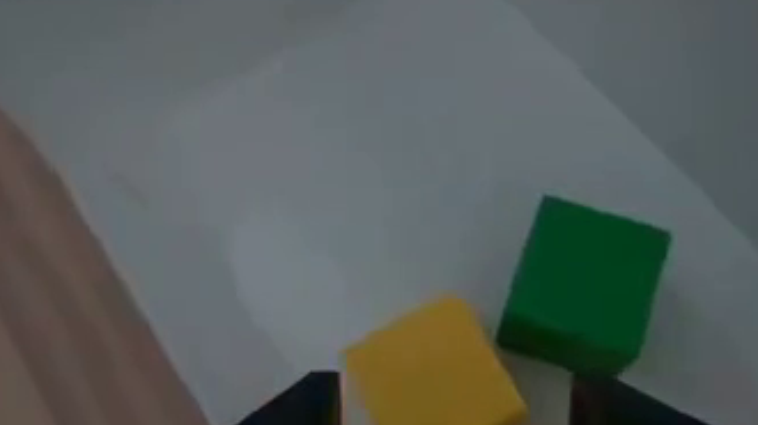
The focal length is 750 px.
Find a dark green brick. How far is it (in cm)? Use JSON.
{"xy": [584, 283], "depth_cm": 16.1}
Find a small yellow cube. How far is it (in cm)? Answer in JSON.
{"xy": [426, 373], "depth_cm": 16.1}
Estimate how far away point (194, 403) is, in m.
0.201
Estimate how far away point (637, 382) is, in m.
0.185
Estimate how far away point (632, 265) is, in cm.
16.1
